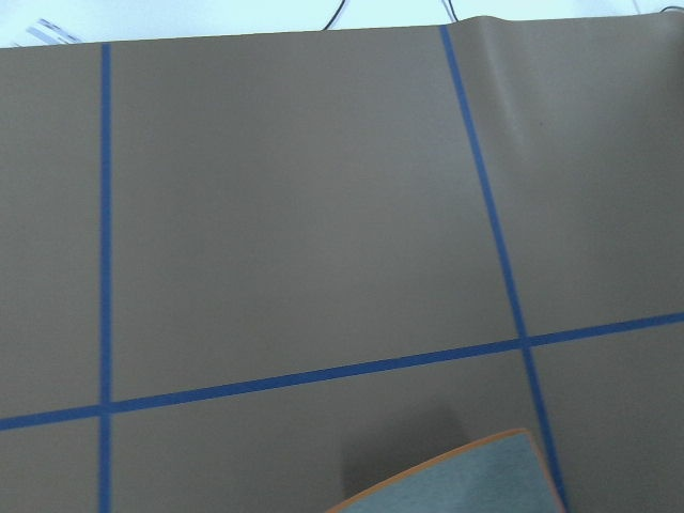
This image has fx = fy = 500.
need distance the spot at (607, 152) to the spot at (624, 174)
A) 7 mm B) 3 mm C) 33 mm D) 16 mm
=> C
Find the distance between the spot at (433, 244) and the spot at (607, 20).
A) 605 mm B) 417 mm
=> B
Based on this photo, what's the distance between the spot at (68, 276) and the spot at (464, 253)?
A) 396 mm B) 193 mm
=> A
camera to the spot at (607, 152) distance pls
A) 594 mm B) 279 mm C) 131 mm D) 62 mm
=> A
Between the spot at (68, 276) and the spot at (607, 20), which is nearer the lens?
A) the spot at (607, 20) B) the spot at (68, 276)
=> B
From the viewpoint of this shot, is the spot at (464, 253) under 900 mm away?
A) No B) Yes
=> B
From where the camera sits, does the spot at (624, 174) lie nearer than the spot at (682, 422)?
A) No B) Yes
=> A
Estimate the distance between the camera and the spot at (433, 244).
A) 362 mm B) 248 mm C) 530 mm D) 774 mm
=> C
